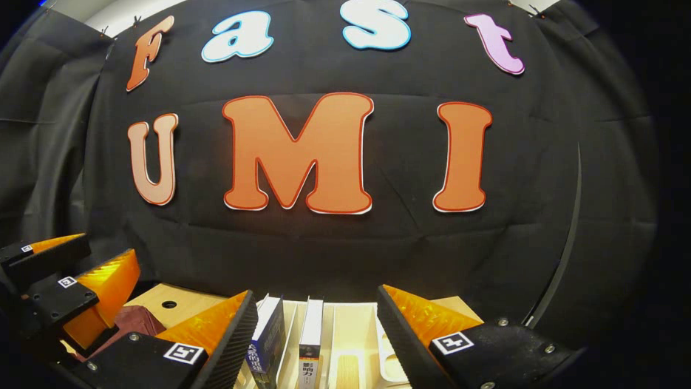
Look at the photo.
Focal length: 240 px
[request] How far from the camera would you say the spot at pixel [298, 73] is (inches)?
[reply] 19.8
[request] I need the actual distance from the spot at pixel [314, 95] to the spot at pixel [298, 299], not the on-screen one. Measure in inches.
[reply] 24.6
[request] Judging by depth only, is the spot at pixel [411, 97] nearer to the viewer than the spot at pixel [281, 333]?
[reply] No.
